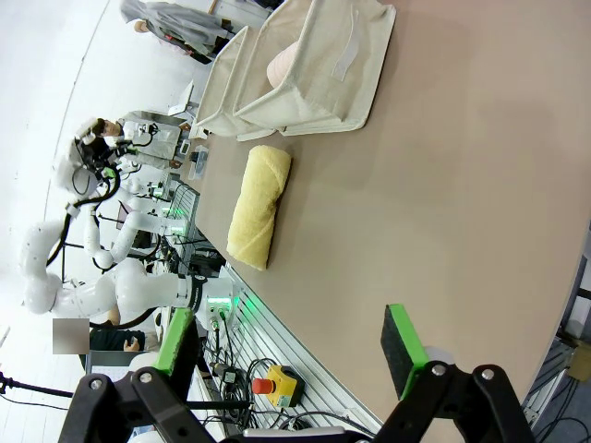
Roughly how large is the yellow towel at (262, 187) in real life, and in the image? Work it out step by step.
Physical size: about 21.3 cm
Edge pixels: (244, 263), (272, 147)
Apparent size = sqrt((272 - 244)^2 + (263 - 147)^2) = 119 px
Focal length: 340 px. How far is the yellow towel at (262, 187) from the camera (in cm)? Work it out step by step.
Depth = focal length * physical size / apparent size = 340 * 21.3 / 119 = 60.9 cm
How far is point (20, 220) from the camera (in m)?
3.530
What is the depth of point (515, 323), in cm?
22.7
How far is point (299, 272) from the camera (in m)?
0.521
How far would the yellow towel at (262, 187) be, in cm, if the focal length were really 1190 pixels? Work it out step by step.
Depth = focal length * physical size / apparent size = 1190 * 21.3 / 119 = 213.0 cm
